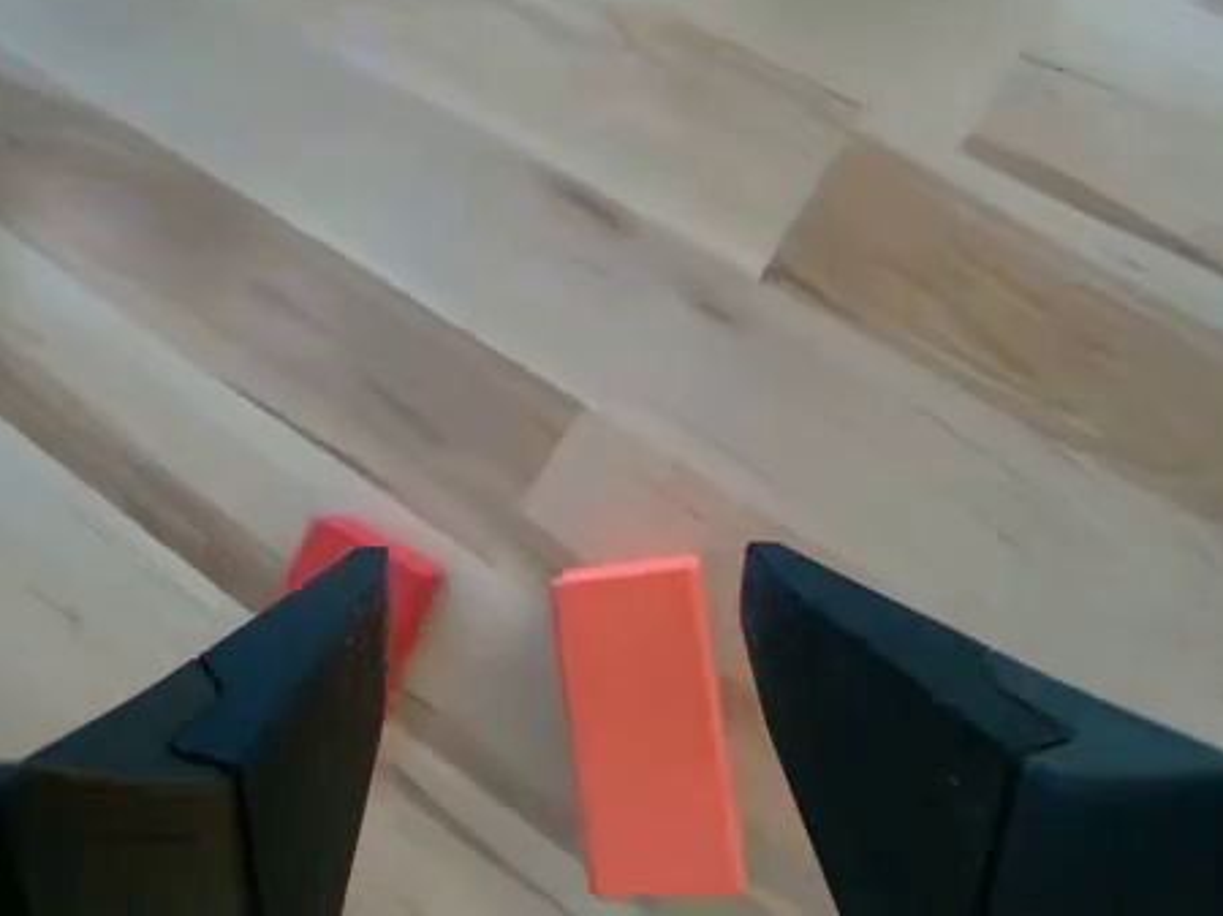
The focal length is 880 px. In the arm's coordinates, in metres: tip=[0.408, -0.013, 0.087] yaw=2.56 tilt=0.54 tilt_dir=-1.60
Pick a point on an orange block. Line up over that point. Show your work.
Orange block: at (629, 607)
Where the gripper would land: (648, 555)
Offset right in the image ≈ -0.003 m
Offset up in the image ≈ -0.009 m
Image right, in the arm's axes = (cos(yaw), sin(yaw)) = (cos(2.56), sin(2.56)) = (-0.836, 0.549)
Image up, in the arm's axes = (-sin(yaw), cos(yaw)) = (-0.549, -0.836)
Move = offset right * image right + offset up * image up = -0.003 * (-0.836, 0.549) + (-0.009) * (-0.549, -0.836) = (0.007, 0.006) m
New position = tip + move = (0.408, -0.013) + (0.007, 0.006) = (0.415, -0.007) m
Distance to move = sqrt(0.007^2 + 0.006^2) = 0.009 m
Lined up already (within 0.02 m)? 0.009 < 0.02, so yes
